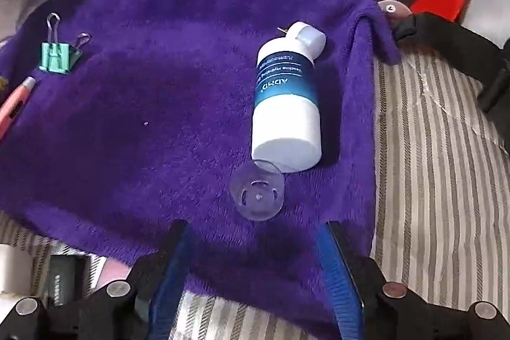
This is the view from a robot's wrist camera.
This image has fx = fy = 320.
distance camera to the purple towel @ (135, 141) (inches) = 8
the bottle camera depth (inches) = 6
